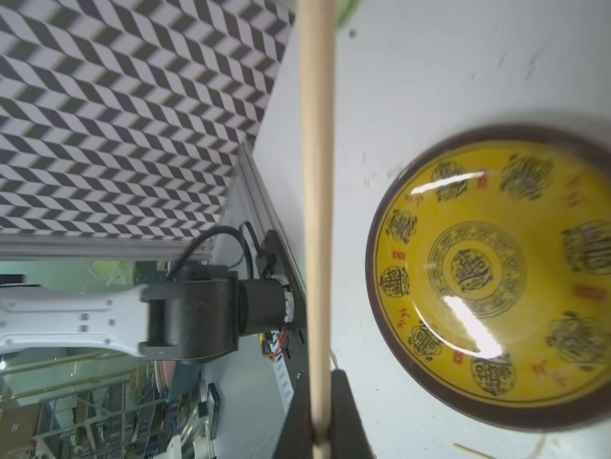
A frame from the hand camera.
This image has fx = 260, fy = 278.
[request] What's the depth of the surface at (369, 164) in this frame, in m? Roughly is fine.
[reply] Around 0.23 metres.
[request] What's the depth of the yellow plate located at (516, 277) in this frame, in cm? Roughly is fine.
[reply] Around 13 centimetres.
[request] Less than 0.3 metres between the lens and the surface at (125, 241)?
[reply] No.
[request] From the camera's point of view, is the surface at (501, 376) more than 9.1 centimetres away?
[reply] Yes.
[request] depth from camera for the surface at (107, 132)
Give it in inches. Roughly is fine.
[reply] Around 16 inches.
